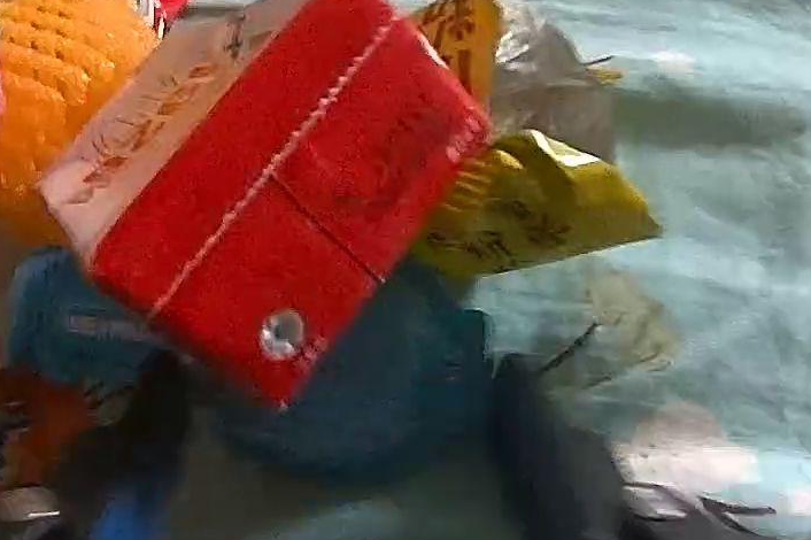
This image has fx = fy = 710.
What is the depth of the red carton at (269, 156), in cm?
7.6
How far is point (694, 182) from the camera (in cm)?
13.5
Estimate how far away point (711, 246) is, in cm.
12.5
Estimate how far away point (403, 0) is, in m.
0.199
